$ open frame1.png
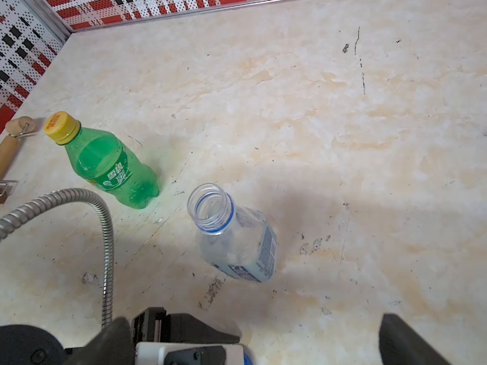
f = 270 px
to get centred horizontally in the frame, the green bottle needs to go right.
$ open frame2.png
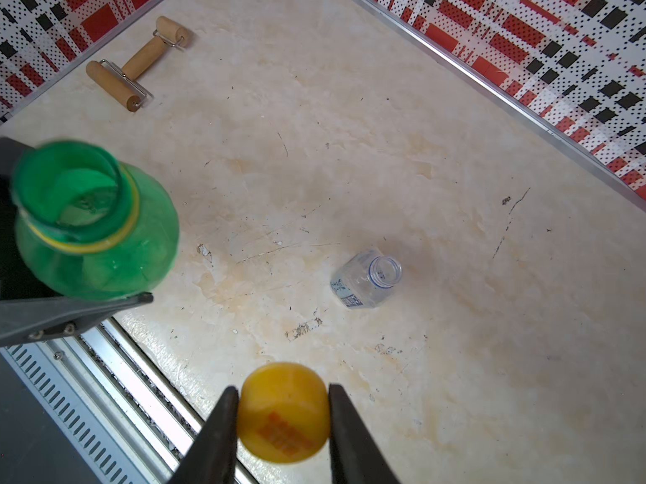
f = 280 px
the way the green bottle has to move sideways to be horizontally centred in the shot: right.
